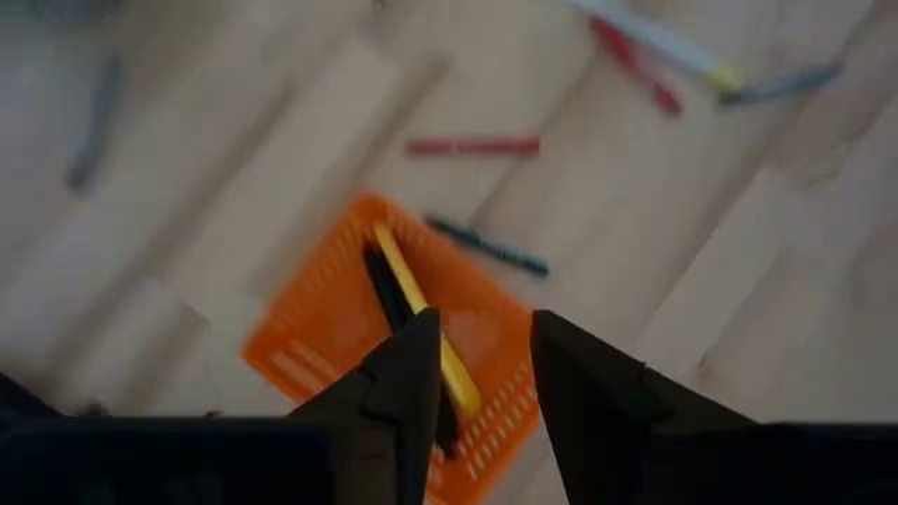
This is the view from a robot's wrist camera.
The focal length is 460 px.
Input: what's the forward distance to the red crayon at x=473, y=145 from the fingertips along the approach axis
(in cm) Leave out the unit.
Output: 20.9
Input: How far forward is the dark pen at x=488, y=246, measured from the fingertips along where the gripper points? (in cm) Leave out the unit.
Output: 18.5
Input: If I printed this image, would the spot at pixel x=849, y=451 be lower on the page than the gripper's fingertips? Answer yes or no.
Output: Yes.
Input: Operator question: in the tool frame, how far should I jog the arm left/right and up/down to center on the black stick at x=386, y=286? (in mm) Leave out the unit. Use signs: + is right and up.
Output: -52, -60
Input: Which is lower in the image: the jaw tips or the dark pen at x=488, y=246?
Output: The jaw tips.
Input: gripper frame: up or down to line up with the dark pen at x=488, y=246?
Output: down
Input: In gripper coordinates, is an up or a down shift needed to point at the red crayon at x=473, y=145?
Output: up
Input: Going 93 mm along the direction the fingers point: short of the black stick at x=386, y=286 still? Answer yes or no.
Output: Yes.
